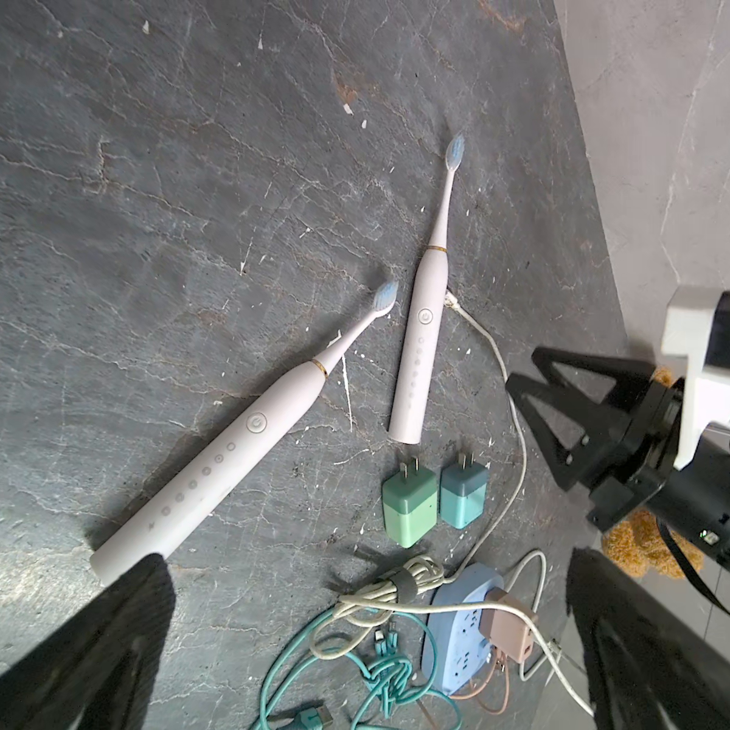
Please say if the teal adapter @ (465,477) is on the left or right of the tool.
Right
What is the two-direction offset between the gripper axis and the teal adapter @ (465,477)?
Right 8.3 cm, then down 17.2 cm
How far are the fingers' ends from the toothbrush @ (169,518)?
13.4 cm
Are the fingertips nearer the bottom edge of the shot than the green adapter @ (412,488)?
Yes
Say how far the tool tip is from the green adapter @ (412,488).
22.4 cm
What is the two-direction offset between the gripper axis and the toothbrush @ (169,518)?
Left 9.4 cm, then down 6.2 cm
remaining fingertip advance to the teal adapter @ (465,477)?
21.4 cm
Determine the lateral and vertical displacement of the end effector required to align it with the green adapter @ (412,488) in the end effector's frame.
Right 3.1 cm, then down 14.1 cm
